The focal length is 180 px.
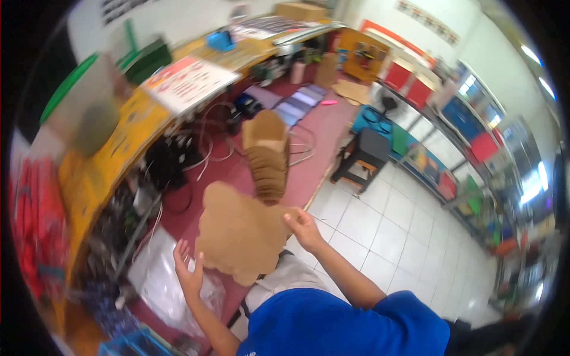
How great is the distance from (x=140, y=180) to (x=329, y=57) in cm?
129.1

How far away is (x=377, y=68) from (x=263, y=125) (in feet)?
4.366

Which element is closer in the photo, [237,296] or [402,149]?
[237,296]

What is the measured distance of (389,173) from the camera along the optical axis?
171.4cm

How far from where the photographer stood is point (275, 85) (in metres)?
1.099

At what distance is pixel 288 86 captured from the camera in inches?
43.10

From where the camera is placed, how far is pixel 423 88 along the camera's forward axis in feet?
3.430

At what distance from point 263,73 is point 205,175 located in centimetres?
84.6

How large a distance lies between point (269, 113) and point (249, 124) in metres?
0.058

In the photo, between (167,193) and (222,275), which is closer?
(222,275)

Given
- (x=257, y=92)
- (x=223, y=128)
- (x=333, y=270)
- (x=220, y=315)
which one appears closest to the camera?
(x=333, y=270)

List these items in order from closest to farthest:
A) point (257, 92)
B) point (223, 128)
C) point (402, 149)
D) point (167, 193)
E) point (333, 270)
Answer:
point (333, 270)
point (167, 193)
point (223, 128)
point (257, 92)
point (402, 149)

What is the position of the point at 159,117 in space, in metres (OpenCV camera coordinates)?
(-0.329, -0.178, 0.355)

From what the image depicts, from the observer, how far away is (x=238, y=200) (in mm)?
421

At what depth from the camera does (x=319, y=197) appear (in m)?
1.612

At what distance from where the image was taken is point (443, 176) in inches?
64.90

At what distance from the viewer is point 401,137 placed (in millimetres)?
1777

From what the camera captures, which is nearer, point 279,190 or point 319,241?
point 319,241

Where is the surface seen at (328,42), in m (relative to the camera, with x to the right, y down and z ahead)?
(0.326, -1.178, 1.110)

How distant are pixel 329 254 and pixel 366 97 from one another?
3.982 feet

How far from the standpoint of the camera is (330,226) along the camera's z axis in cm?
155.8

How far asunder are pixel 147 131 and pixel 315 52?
1.345m

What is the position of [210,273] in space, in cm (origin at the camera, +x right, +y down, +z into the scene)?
(-29.5, 32.5, 59.0)
